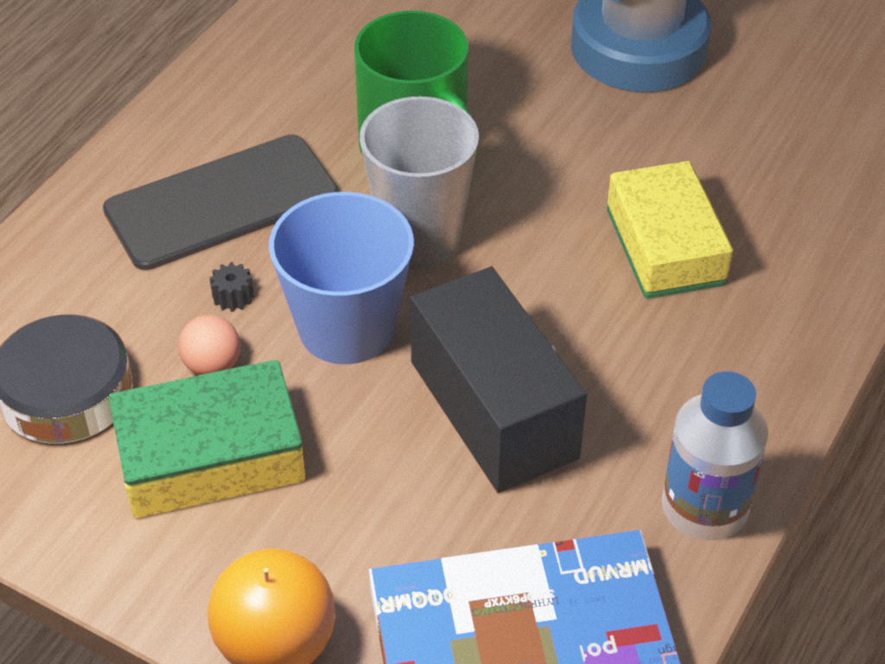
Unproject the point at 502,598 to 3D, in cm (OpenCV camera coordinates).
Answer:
(3.4, 15.2, 93.8)

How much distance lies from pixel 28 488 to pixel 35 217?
23.8cm

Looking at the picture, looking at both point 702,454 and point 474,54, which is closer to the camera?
point 702,454

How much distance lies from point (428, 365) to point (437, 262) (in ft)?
0.362

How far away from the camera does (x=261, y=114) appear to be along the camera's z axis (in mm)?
1240

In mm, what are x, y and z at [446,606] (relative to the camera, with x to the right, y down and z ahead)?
(2, 156, 934)

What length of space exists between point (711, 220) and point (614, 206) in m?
0.073

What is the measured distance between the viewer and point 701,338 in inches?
43.09

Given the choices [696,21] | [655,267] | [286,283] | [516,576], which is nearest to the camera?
[516,576]

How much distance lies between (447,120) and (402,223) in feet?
0.315

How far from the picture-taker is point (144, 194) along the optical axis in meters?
1.172

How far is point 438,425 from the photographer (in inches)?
41.16

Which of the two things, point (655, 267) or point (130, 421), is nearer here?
point (130, 421)

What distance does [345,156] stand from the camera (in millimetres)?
1211

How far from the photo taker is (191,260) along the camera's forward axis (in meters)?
1.140

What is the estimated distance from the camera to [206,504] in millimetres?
1005

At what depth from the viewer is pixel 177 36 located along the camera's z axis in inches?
89.96

